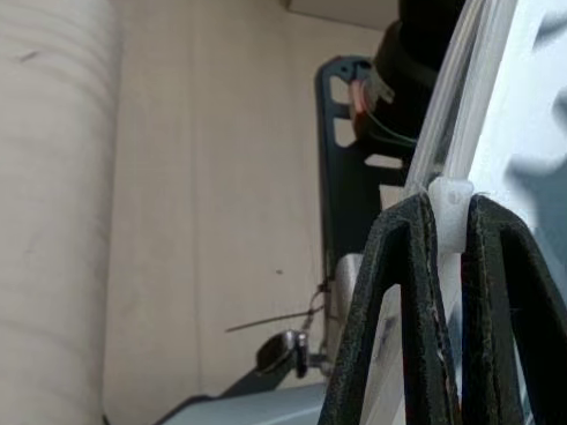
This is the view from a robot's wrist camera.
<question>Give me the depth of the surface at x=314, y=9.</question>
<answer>Around 66.3 inches</answer>
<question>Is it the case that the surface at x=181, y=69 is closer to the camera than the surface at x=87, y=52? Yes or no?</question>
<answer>No</answer>
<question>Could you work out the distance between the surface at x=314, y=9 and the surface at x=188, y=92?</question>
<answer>Around 15.7 inches</answer>
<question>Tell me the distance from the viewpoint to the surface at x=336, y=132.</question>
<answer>Around 25.5 inches</answer>
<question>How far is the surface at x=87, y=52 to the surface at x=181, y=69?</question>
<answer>Around 43.3 inches</answer>
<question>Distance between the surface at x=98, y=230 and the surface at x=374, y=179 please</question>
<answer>Around 12.3 inches</answer>
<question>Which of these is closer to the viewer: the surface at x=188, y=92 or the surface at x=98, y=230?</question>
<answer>The surface at x=98, y=230</answer>
